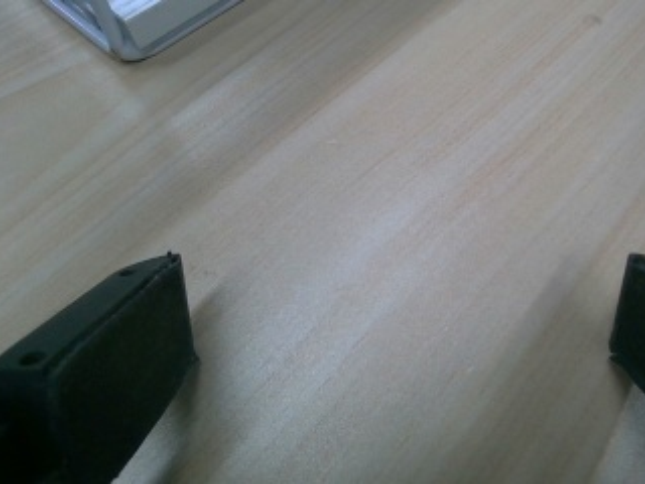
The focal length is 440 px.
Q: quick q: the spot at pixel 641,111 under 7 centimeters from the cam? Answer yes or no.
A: no
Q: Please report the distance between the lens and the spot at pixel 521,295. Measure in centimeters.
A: roughly 12.4 centimeters
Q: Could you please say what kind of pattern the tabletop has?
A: Streaky wood grain
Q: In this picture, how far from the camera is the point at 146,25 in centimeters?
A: roughly 17.4 centimeters
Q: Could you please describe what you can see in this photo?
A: The view looks down on a pale wooden surface, with dark gripper fingers at the lower left and right edges. At the top left, part of a grey and white object with a rounded rim is visible. The area between the fingers is empty.
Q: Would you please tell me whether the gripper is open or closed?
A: The gripper is open.
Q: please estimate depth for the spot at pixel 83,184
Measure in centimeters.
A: roughly 15.8 centimeters
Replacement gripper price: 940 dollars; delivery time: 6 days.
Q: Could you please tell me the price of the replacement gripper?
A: The replacement gripper costs 940 dollars.
